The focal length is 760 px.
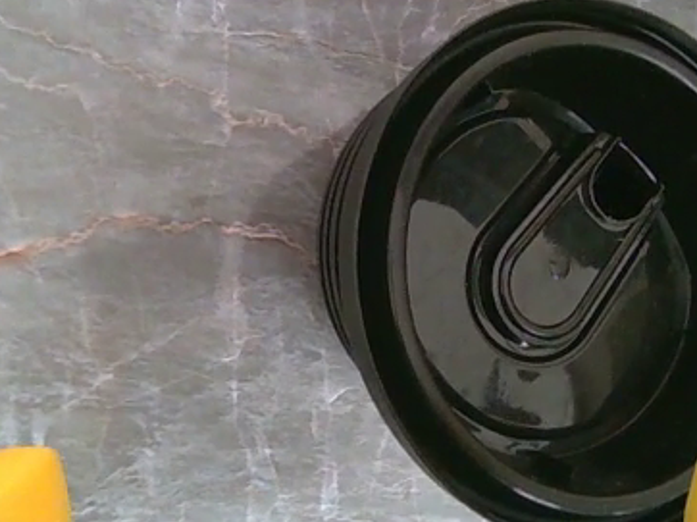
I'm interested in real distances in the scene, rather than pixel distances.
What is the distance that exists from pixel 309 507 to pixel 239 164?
0.274ft

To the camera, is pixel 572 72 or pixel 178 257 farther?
pixel 178 257

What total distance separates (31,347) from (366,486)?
85 mm

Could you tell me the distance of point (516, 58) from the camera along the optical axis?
138mm

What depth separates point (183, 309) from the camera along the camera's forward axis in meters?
0.179

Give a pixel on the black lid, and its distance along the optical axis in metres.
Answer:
[578,270], 0.159 metres

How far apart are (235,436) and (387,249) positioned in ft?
0.236

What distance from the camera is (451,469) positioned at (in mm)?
134

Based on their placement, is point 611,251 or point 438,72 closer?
point 438,72

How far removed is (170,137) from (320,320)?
0.057 m

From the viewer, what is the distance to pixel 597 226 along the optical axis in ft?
0.524

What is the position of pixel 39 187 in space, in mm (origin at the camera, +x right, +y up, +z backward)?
(-70, 17, -171)

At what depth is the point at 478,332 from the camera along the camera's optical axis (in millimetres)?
160

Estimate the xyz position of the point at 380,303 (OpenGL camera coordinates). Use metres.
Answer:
(0.006, -0.007, -0.137)

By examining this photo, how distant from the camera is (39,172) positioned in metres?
0.171

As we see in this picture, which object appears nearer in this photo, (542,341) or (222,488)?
(542,341)

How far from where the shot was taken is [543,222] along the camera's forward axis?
15.7cm

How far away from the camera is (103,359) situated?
17.4 cm
